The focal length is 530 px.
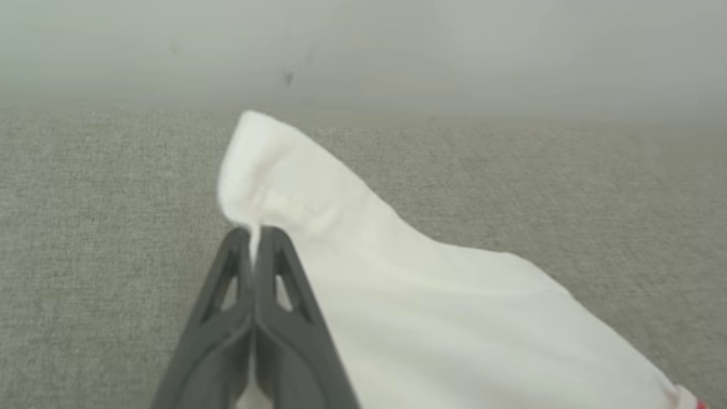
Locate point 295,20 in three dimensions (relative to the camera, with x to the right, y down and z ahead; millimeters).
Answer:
(-47, -128, 360)

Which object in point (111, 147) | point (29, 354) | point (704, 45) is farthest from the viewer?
point (704, 45)

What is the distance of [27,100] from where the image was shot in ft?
1.12

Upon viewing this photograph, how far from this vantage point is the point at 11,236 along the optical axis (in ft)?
0.53

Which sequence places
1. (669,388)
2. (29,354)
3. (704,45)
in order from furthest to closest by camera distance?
1. (704,45)
2. (669,388)
3. (29,354)

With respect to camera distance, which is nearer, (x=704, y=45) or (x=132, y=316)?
(x=132, y=316)

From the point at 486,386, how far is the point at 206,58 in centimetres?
29.1

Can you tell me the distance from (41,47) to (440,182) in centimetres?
27.5

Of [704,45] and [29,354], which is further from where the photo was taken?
[704,45]

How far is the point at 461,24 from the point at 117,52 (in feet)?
0.81

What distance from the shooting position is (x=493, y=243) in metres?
0.22

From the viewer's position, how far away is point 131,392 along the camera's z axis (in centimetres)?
13.9

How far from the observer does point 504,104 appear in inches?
18.84

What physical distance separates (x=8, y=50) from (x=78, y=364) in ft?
0.90

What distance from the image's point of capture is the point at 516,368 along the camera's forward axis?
0.17 meters

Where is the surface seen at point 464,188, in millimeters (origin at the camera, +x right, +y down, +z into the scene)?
(42, -7, 242)

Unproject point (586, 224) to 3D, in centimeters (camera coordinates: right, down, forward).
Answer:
(9.1, 0.8, 24.4)

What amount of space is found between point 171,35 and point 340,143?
0.575ft

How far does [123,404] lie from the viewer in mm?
136

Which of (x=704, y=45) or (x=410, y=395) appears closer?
(x=410, y=395)

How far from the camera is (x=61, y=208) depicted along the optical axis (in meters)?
0.17

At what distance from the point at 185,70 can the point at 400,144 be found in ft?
0.64

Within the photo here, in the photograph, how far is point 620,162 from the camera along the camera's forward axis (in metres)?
0.29
